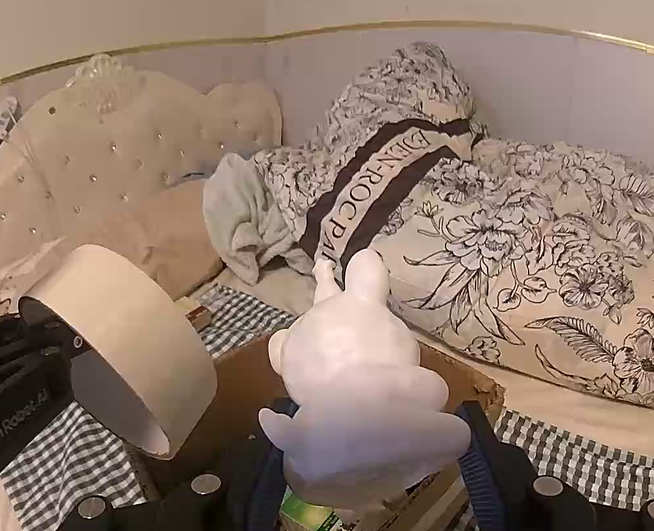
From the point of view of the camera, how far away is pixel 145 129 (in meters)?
1.307

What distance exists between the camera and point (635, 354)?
403 mm

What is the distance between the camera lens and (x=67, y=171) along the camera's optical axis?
1.121 m

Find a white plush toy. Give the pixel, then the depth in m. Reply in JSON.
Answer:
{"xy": [358, 376], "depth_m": 0.104}

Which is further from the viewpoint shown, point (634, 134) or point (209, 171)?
point (209, 171)

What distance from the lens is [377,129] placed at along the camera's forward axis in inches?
27.33

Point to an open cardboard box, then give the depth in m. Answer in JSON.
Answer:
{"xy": [471, 389], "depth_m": 0.323}

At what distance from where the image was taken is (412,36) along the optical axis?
1214 mm

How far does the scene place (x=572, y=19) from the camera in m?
0.840

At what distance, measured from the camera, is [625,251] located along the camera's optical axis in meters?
0.496

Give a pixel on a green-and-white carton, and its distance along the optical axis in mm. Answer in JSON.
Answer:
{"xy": [323, 525], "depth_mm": 266}

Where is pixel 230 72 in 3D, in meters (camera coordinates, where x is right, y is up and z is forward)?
(-0.442, 0.856, 1.600)

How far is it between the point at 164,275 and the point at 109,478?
40.9 cm

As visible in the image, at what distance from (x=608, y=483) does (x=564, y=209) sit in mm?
418

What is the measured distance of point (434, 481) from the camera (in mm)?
232

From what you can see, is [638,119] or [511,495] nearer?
[511,495]

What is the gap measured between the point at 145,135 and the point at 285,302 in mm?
989

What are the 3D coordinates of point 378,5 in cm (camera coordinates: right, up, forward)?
(15.7, 97.0, 125.3)

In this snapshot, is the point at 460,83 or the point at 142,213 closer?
the point at 142,213

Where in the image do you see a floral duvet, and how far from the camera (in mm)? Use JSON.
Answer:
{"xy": [605, 291], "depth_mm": 447}

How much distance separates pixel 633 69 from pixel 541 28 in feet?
0.969
